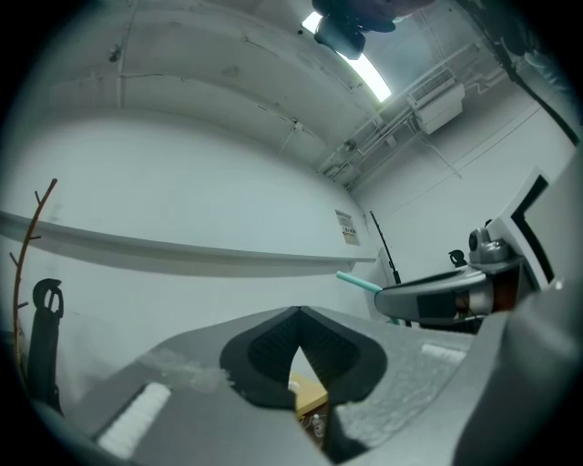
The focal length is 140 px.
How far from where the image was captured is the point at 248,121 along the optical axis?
1438 millimetres

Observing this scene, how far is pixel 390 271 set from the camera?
1.772 meters

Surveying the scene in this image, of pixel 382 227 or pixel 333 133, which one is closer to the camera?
pixel 333 133

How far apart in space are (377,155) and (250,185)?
97.13 inches

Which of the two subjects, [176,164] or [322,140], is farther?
[322,140]

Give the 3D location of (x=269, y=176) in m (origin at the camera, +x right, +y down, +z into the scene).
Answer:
(-0.259, -0.638, 1.429)

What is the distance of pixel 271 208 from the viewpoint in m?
1.219

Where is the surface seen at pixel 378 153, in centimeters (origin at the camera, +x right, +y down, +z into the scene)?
(164.0, -155.1, 216.0)

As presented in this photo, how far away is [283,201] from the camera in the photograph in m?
1.362

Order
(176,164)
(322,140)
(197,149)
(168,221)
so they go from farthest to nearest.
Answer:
(322,140) > (197,149) > (176,164) > (168,221)

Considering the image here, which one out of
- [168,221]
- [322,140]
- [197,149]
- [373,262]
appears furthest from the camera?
[373,262]

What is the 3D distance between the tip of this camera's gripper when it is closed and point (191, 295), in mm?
928

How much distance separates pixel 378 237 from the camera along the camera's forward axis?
2.079 meters

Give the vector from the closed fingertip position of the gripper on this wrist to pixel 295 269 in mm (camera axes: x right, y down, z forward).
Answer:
(18, 278, 1132)

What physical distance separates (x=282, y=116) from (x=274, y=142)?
45.1cm

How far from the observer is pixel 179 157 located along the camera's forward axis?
892 mm

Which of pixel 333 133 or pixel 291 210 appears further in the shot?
pixel 333 133

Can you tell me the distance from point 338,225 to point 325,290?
0.864 meters

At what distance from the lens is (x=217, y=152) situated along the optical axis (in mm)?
1161

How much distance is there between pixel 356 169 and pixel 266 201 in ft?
6.541

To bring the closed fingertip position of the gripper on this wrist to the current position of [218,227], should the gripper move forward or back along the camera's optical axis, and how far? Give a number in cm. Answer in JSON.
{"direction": "forward", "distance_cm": 74.7}

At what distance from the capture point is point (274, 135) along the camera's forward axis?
1.672 meters

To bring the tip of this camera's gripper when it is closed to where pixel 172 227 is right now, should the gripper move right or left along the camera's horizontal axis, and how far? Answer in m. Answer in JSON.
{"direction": "left", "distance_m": 0.733}

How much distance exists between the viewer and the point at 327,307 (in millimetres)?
1244

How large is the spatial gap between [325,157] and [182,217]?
216.2cm

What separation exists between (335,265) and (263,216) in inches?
40.97

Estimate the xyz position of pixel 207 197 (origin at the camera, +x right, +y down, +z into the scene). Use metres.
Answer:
(-0.630, -0.267, 0.902)
